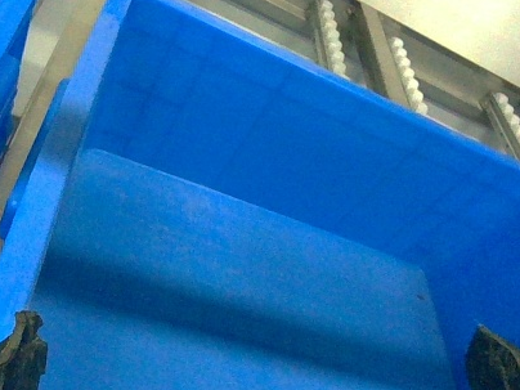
remaining stroke from the gripper tips to the shallow blue plastic tray at column 261, row 258 - 33.2 cm
the shallow blue plastic tray at column 261, row 258 left-right offset relative to the gripper - Right by 3.6 cm
